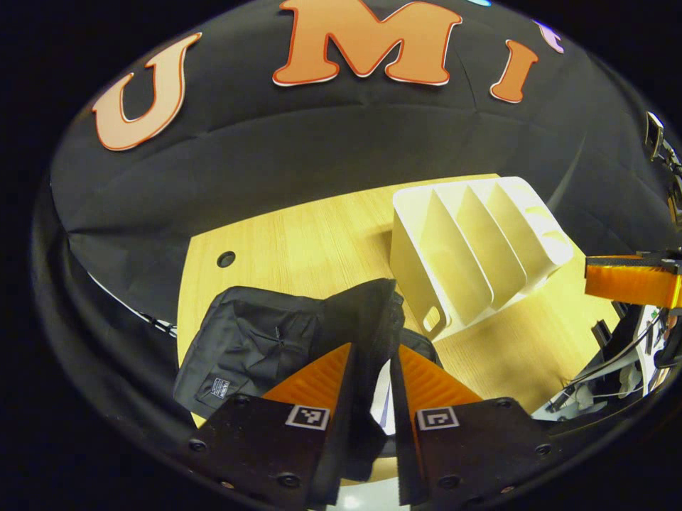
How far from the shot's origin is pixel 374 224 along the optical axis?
605 millimetres

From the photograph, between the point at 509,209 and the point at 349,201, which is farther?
the point at 349,201

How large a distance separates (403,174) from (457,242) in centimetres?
41.2

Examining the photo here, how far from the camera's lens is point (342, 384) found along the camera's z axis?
89 mm

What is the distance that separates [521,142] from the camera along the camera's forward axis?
1.785 feet

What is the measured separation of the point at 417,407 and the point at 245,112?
0.56 metres

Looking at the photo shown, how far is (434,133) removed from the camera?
51.9 cm

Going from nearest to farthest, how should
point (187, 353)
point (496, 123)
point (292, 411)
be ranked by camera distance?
1. point (292, 411)
2. point (187, 353)
3. point (496, 123)

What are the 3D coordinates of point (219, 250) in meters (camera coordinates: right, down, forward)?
(-0.365, -0.017, 0.610)

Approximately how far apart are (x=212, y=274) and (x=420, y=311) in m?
0.54

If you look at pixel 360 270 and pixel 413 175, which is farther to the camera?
pixel 413 175

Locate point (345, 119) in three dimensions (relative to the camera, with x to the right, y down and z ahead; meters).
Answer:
(-0.001, -0.356, 0.438)

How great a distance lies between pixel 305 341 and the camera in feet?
1.23

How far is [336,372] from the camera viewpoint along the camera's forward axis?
0.333 ft

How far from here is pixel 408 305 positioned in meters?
0.45

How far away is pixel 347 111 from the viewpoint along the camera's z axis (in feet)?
1.36

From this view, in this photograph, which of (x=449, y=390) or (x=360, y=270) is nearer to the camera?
(x=449, y=390)

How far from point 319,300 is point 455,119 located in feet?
2.12

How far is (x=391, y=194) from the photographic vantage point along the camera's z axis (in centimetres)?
68.2

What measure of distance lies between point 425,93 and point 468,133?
23.4 centimetres

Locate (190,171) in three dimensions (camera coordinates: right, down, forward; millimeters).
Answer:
(-394, -243, 454)

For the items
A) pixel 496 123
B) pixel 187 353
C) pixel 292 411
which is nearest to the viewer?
pixel 292 411

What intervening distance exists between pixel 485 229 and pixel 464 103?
419mm
